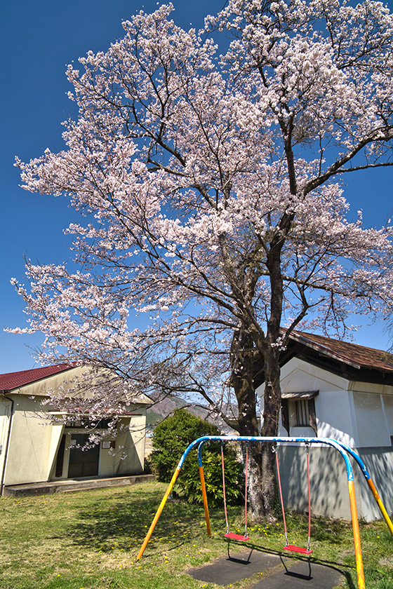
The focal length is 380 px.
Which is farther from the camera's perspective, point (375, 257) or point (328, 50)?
point (375, 257)

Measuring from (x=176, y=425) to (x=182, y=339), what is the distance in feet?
24.6

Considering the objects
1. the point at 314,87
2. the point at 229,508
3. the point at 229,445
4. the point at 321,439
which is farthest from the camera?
the point at 229,445

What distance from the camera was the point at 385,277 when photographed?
362 inches

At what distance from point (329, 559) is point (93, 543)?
4.24 metres

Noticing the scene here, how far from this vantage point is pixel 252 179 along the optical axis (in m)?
9.43

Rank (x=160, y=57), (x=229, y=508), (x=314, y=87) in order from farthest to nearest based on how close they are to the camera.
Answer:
(x=229, y=508), (x=160, y=57), (x=314, y=87)

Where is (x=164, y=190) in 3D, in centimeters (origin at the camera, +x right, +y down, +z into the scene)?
(-87, -284, 1037)

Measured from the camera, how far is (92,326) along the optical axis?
7.73m

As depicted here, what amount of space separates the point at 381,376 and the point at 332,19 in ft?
29.2

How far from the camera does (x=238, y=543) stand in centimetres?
708

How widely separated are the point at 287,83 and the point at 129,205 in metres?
3.84

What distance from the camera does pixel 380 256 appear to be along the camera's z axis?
9.45 m

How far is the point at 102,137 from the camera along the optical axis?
885 cm

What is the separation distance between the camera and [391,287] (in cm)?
913

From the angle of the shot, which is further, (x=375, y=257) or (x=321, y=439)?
(x=375, y=257)

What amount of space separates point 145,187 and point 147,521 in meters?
7.67

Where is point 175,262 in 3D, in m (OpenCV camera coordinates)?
(-0.41, -0.64, 7.56)

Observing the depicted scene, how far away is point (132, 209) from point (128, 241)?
878mm

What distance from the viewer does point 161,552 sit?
6496mm

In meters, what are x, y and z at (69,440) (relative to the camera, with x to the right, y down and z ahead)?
(-5.20, 5.98, 15.52)

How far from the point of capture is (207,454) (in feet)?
37.2

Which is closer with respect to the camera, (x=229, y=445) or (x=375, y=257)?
(x=375, y=257)
